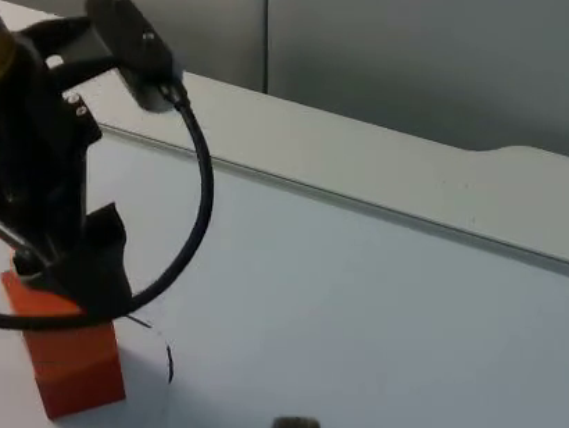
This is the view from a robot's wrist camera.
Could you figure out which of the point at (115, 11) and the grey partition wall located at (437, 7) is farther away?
The grey partition wall located at (437, 7).
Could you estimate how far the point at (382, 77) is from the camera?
823 millimetres.
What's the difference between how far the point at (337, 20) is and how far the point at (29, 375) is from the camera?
243 millimetres.
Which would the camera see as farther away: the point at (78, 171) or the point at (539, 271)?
The point at (539, 271).
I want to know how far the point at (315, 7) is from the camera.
803 millimetres.
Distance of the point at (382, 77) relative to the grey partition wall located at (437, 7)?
95 millimetres.
